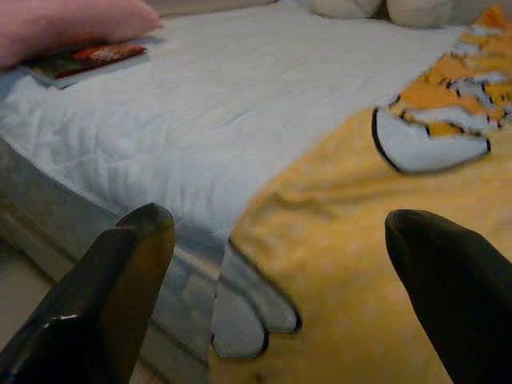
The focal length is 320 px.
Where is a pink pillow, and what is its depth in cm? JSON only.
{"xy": [36, 27], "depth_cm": 58.3}
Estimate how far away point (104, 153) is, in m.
0.426
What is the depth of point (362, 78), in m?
0.627
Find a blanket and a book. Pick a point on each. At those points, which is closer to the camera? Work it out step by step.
Blanket: at (430, 151), depth ~ 35.2 cm
Book: at (61, 70), depth ~ 57.0 cm
Comparison: 35.2 < 57.0
Answer: blanket
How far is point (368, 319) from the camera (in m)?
0.240
